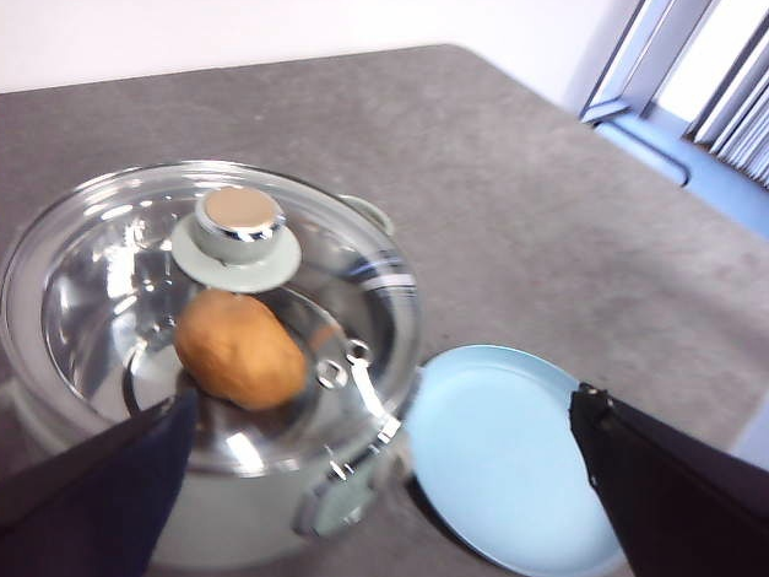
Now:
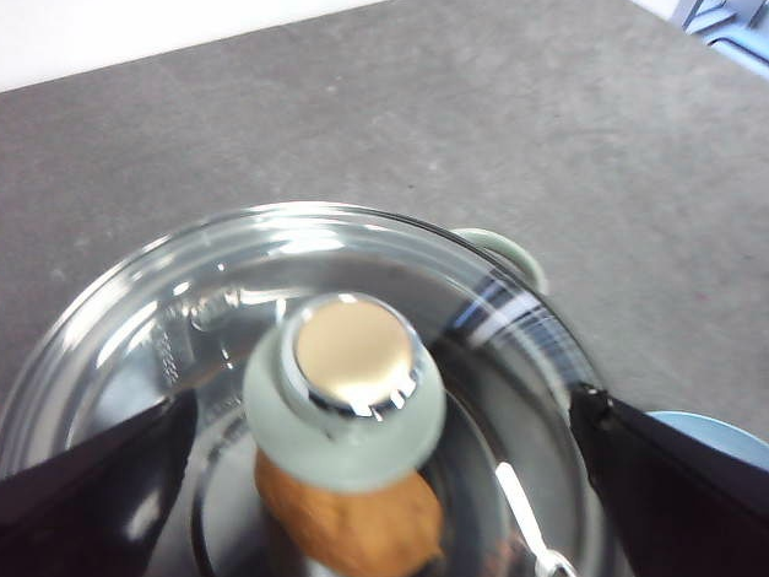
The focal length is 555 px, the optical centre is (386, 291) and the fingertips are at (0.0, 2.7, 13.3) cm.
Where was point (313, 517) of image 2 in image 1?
[213, 351]
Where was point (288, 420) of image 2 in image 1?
[200, 256]
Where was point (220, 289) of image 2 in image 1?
[164, 216]
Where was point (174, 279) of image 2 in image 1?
[141, 197]
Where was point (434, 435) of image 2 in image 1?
[290, 274]
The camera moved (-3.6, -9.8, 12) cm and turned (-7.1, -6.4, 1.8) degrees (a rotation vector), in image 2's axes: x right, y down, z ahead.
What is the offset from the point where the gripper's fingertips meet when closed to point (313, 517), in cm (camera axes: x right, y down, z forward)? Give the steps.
In image 1: (213, 351)
Lens distortion: small
Corrected for the turn = (213, 351) rotated by (7.1, 6.4, -1.8) degrees = (281, 285)
Parallax in y = 285 − 517 = -232 px
Pixels from centre = 285 − 291 = -6 px
Depth = (focal length × move down − pixels from centre × move ahead) / parallax = (555 × (-9.8) − (-6) × 12) / (-232) = (-5439 − (-72)) / (-232) = -5367 / (-232) = 23.1 cm
Right of the camera = (x − centre x) × depth / focal length = (313 − 386) × 23.1 / 555 = -3.0 cm
Down from the camera = (y − centre y) × depth / focal length = (517 − 291) × 23.1 / 555 = 9.4 cm
From the fingertips = (right, down, depth) − fingertips = (-3.0, 9.4, 23.1) − (0.0, 2.7, 13.3) = (-3.0, 6.7, 9.8) cm
Between the fingers? no
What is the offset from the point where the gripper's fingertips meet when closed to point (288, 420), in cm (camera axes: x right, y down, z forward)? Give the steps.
In image 1: (200, 256)
Lens distortion: small
Corrected for the turn = (200, 256) rotated by (7.1, 6.4, -1.8) degrees = (263, 193)
Parallax in y = 193 − 420 = -227 px
Pixels from centre = 193 − 291 = -98 px
Depth = (focal length × move down − pixels from centre × move ahead) / parallax = (555 × (-9.8) − (-98) × 12) / (-227) = (-5439 − (-1176)) / (-227) = -4263 / (-227) = 18.8 cm
Right of the camera = (x − centre x) × depth / focal length = (288 − 386) × 18.8 / 555 = -3.3 cm
Down from the camera = (y − centre y) × depth / focal length = (420 − 291) × 18.8 / 555 = 4.4 cm
From the fingertips = (right, down, depth) − fingertips = (-3.3, 4.4, 18.8) − (0.0, 2.7, 13.3) = (-3.3, 1.7, 5.5) cm
Between the fingers? no
